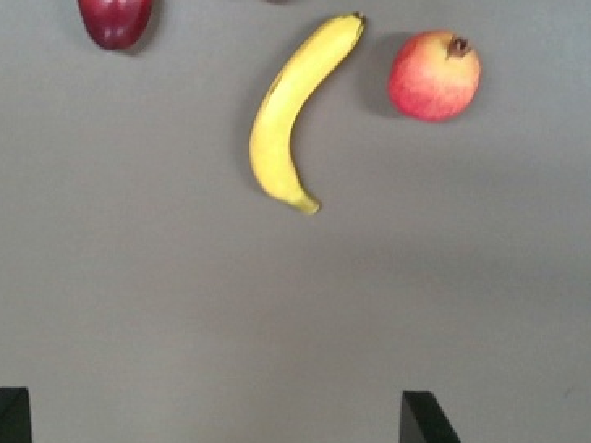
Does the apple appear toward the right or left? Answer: right
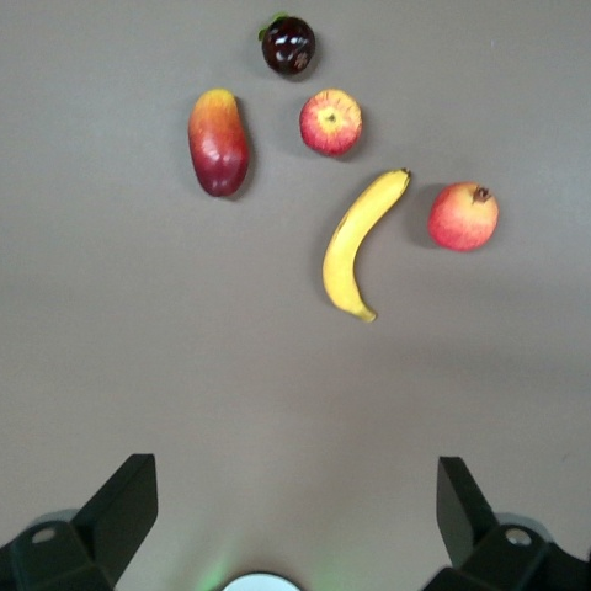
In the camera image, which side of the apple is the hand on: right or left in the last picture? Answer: left
